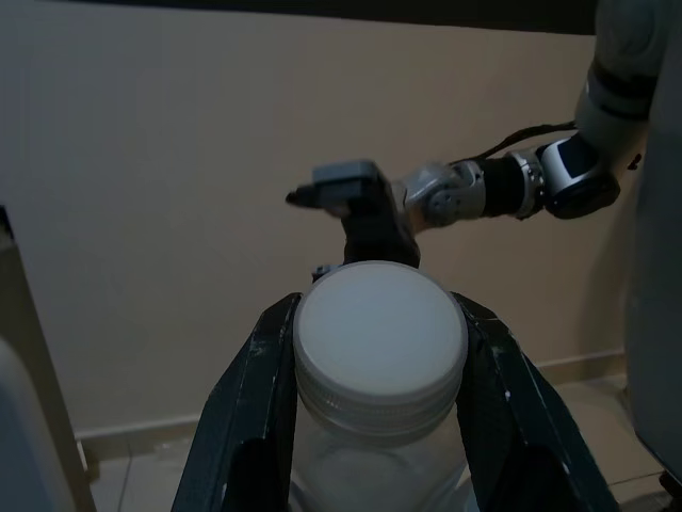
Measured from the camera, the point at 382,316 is 0.09 m away.
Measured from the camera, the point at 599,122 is 0.34 m away.
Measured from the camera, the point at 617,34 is 0.28 m away.
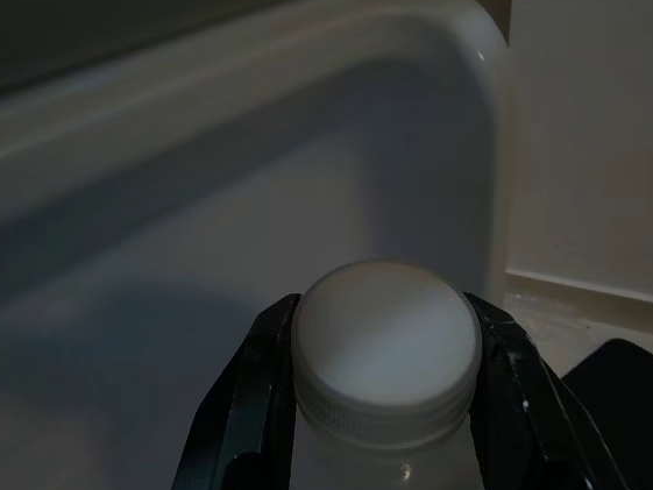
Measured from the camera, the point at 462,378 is 0.08 m away.
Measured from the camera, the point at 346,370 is 0.08 m away.
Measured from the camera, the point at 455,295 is 0.09 m away.
